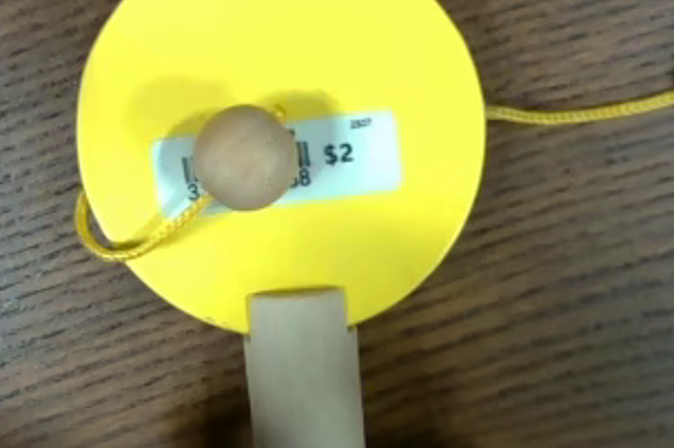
> What gripper opening do I need for the ball near (247, 149) in centimetres? Return JSON.
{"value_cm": 1.1}
